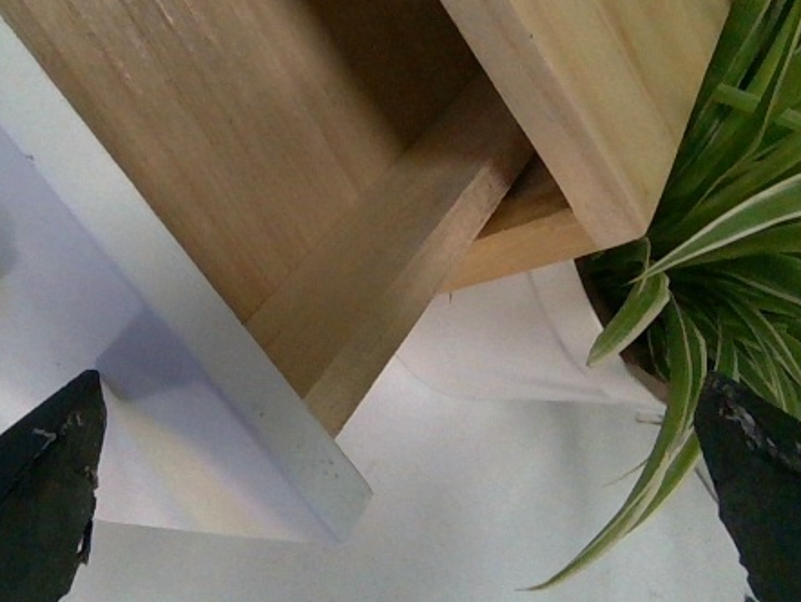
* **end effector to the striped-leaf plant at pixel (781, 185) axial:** 0.071 metres
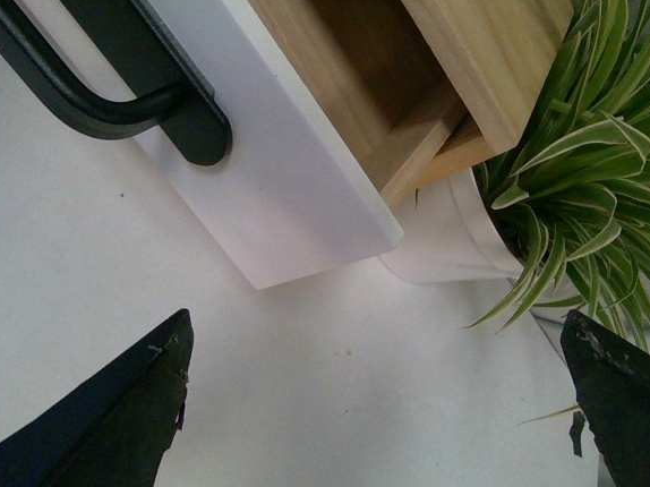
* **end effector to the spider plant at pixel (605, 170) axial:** 0.177 metres
